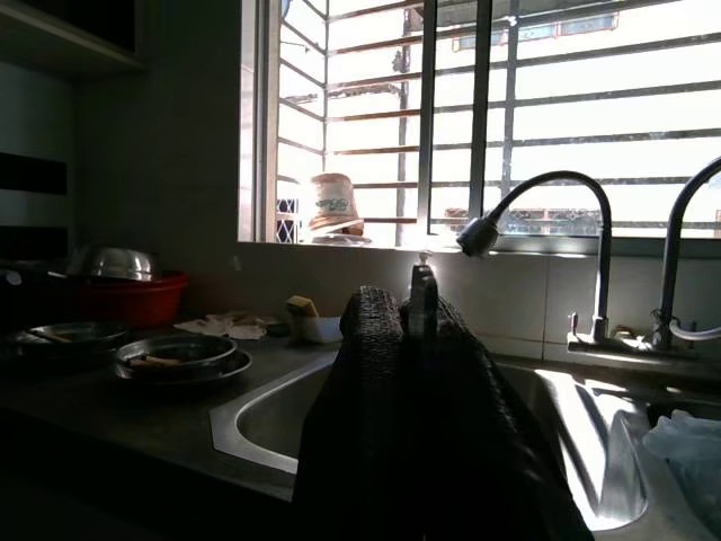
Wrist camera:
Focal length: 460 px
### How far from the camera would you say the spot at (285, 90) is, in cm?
118.9 centimeters.

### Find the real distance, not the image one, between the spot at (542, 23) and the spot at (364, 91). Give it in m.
0.428 meters.

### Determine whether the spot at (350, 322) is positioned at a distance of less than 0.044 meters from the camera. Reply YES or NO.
NO.

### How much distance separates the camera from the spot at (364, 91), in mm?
1141 millimeters.

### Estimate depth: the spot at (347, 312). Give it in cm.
9.4 centimeters.

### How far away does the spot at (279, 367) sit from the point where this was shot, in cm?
75.1 centimeters.

